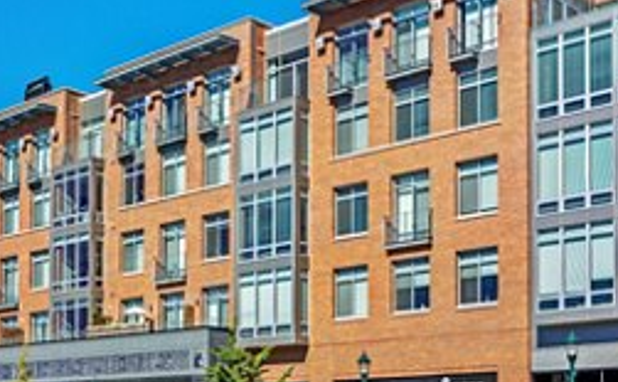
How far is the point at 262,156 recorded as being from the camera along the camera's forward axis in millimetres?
51631

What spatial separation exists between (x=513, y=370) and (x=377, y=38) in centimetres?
1331

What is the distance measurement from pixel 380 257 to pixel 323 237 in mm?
3109

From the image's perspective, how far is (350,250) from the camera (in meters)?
47.4

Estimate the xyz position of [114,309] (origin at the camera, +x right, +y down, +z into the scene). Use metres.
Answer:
(-8.44, 5.17, 59.22)

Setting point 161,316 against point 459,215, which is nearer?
point 459,215

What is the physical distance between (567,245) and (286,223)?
516 inches

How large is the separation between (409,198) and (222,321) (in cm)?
1190

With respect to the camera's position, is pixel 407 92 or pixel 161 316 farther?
pixel 161 316

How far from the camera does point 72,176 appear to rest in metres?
62.5

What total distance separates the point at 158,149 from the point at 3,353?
13045mm

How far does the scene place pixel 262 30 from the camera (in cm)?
5409

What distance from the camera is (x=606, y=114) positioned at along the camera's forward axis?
39.3m

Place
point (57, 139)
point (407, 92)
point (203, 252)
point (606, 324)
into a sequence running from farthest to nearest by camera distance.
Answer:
point (57, 139) > point (203, 252) > point (407, 92) > point (606, 324)

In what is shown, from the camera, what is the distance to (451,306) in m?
43.2

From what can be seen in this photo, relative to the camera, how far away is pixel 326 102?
161 feet

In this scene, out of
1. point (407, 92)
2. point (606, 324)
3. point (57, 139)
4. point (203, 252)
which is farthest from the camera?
point (57, 139)

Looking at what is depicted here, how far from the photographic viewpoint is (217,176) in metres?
55.0

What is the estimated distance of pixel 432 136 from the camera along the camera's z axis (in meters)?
44.6

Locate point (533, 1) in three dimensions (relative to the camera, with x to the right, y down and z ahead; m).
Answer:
(7.12, -6.05, 42.26)

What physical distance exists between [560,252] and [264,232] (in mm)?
14204

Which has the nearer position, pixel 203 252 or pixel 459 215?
pixel 459 215

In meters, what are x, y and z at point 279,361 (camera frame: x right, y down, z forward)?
(-1.09, 6.31, 49.69)
